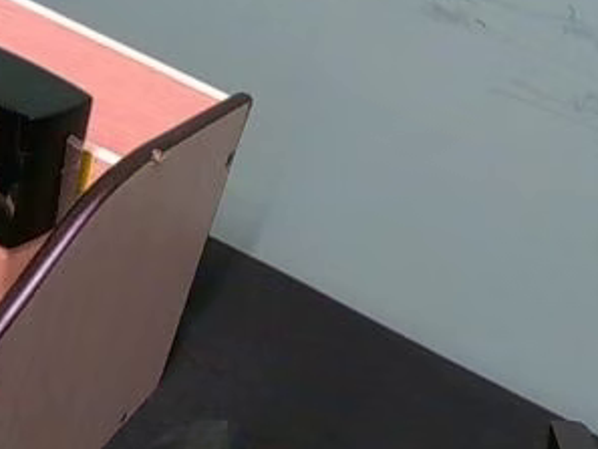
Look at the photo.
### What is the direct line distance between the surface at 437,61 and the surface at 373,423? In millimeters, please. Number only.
175

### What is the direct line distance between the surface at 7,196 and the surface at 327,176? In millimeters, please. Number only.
240

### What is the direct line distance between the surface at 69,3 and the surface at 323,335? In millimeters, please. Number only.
233

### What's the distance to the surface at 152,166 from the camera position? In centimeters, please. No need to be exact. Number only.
22

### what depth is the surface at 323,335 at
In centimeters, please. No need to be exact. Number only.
41

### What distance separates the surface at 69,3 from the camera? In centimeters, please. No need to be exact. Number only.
45

